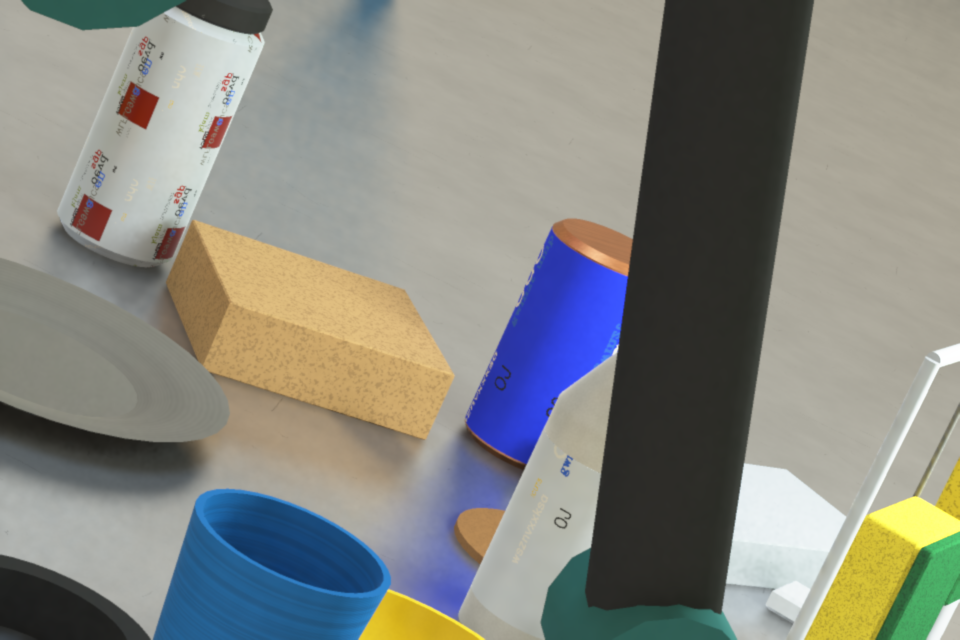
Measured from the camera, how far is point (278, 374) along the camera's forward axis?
5.593ft

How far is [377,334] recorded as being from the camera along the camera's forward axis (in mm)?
1736

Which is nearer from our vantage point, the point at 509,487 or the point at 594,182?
the point at 509,487

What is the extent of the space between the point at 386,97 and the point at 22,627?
1118 millimetres

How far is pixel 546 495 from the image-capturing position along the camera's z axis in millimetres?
1493

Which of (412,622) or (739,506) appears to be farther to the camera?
(739,506)

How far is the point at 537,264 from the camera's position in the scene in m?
1.754

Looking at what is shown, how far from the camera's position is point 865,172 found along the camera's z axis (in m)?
2.875

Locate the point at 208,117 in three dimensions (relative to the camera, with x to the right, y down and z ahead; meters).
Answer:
(-0.141, -0.105, 1.777)

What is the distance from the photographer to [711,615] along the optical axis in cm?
108.5

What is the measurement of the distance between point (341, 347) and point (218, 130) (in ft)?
0.506

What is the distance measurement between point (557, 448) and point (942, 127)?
5.930ft

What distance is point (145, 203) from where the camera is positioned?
1.784 meters

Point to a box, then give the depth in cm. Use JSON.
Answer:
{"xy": [307, 330], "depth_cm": 169.9}

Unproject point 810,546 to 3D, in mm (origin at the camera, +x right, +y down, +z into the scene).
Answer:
(170, 116, 1757)

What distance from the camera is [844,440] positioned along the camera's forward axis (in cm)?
207.2
